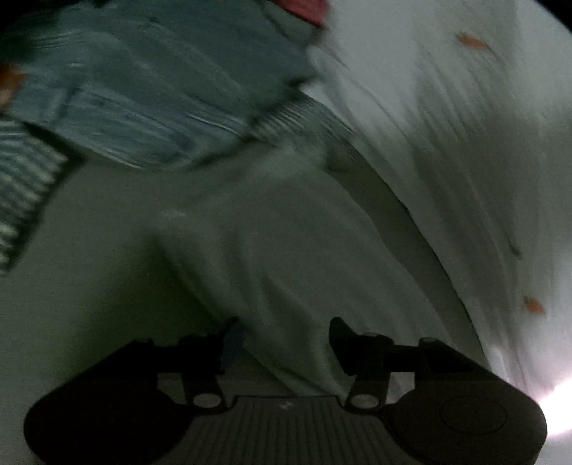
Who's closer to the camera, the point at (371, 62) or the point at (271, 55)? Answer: the point at (271, 55)
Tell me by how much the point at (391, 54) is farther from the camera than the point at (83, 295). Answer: 22.1 centimeters
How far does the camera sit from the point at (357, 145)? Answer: 46.2 centimeters
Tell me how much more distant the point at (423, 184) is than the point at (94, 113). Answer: 28.6 centimeters
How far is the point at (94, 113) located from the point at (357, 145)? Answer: 43.2 centimeters
